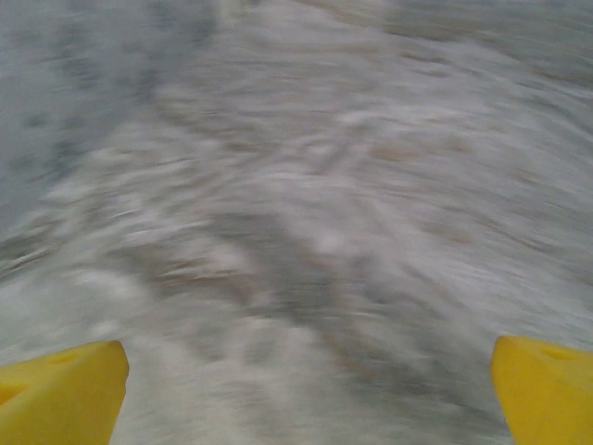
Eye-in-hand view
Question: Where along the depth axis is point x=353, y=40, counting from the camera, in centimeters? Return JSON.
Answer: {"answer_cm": 33.0}

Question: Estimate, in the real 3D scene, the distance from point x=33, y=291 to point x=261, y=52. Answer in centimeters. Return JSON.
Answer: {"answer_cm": 25.9}

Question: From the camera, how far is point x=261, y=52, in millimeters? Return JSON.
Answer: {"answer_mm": 328}

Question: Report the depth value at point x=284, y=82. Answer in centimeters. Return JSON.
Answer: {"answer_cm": 29.3}

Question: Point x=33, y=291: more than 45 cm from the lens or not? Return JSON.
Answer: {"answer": false}

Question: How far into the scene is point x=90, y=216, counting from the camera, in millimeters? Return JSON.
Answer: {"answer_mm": 215}

